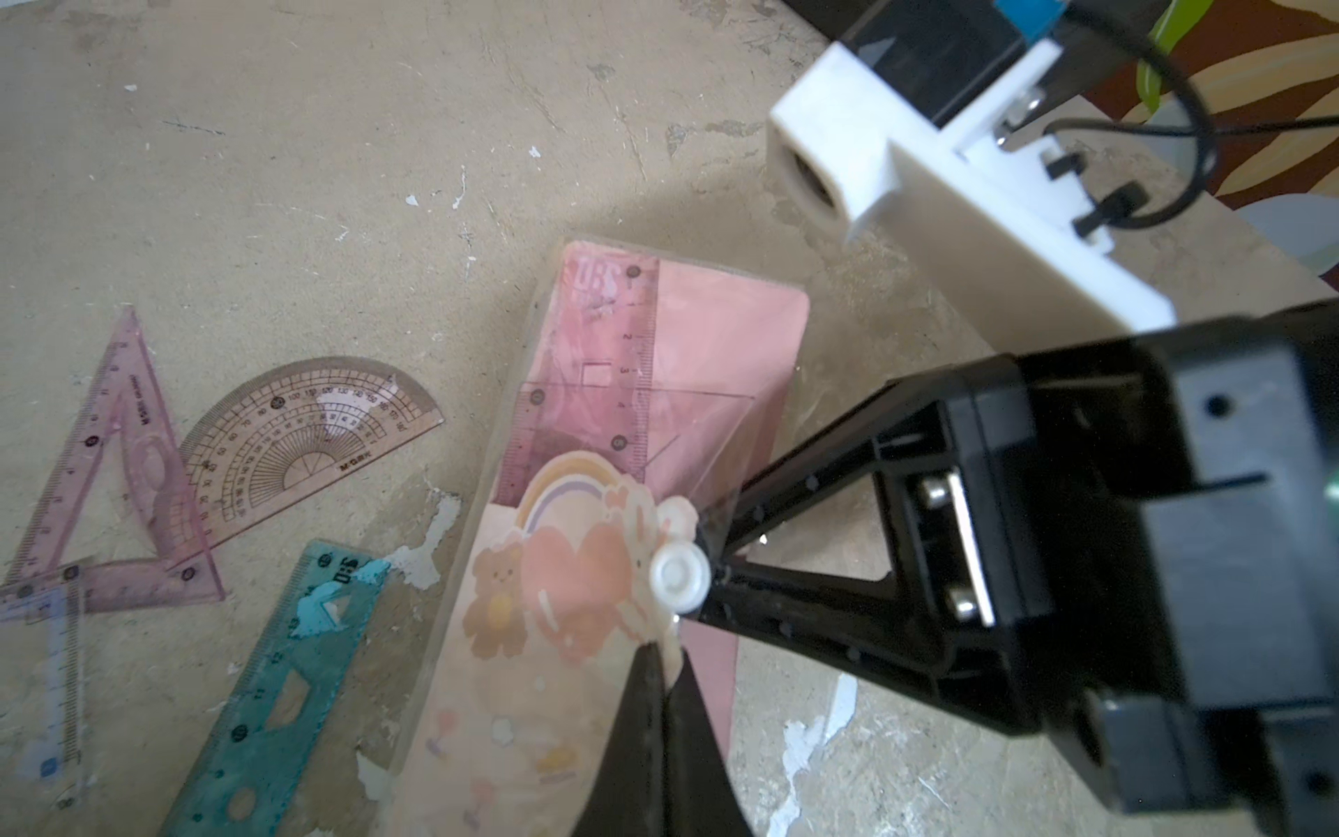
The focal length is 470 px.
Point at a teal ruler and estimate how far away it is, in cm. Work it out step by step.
Location: (244, 777)
Endpoints: (238, 681), (322, 723)
Apparent span = sqrt((322 - 238)^2 + (723 - 681)^2) = 94 px
Physical span ≈ 3.1 cm
Depth = focal length * physical span / apparent span = 470 * 3.1 / 94 = 15.5 cm
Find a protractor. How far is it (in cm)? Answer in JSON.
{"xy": [314, 420], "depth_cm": 18.8}
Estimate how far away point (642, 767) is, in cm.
6.5
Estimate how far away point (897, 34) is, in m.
0.099
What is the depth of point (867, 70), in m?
0.100
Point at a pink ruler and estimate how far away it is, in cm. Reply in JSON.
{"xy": [123, 411], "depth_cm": 17.9}
